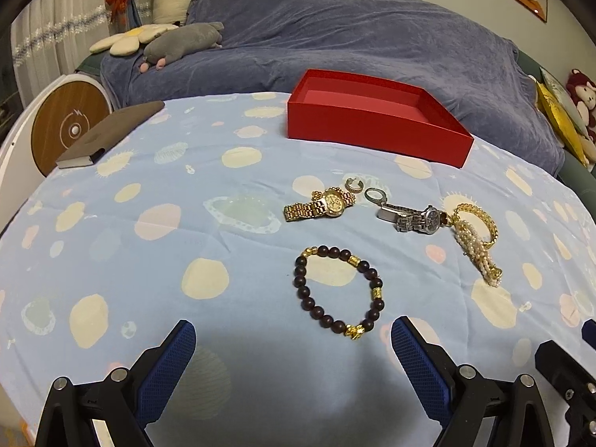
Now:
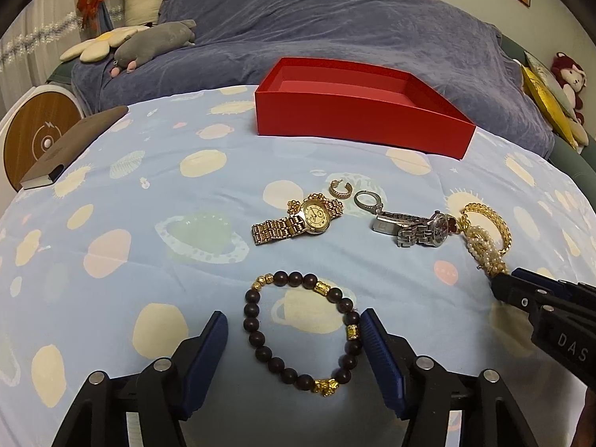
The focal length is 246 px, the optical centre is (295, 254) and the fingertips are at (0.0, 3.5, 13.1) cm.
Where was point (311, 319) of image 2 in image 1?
[328, 276]
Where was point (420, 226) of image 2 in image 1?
[415, 216]
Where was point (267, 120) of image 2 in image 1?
[296, 126]
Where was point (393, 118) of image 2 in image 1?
[403, 131]
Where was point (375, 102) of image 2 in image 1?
[388, 116]
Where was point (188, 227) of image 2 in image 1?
[232, 205]
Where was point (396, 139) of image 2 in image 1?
[404, 148]
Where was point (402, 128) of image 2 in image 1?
[410, 140]
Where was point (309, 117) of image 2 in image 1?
[332, 126]
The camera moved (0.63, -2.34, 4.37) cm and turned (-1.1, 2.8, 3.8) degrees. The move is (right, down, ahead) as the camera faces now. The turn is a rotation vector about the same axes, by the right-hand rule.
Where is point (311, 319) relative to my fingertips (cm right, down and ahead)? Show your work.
Same point in image 1: (328, 276)
Lens distortion: small
Corrected for the turn = (328, 276) rotated by (1.1, -2.8, -3.8) degrees = (317, 269)
Disparity in y = 269 - 319 = -50 px
Pixels from centre = 269 - 254 = 15 px
Depth = (focal length × move down - pixels from centre × move ahead) / disparity = (246 × (-2.34) - 15 × 4.37) / (-50) = (-575.64 - 65.55) / (-50) = -641.19 / (-50) = 12.8 cm
Right of the camera = (x - centre x) × depth / focal length = (311 - 295) × 12.8 / 246 = 0.8 cm
Down from the camera = (y - centre y) × depth / focal length = (319 - 254) × 12.8 / 246 = 3.4 cm
From the fingertips = (right, down, depth) - fingertips = (0.8, 3.4, 12.8) - (0.0, 3.5, 13.1) = (0.8, -0.1, -0.3) cm
Would closing now pinch that exact spot? yes
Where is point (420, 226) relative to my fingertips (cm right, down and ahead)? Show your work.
Same point in image 1: (415, 216)
Lens distortion: too large to triangulate
Depth ≈ 14.9 cm
Right of the camera ≈ 8.4 cm
Down from the camera ≈ -1.8 cm
From the fingertips = (right, down, depth) - fingertips = (8.4, -1.8, 14.9) - (0.0, 3.5, 13.1) = (8.4, -5.3, 1.8) cm
Would closing now pinch that exact spot? no
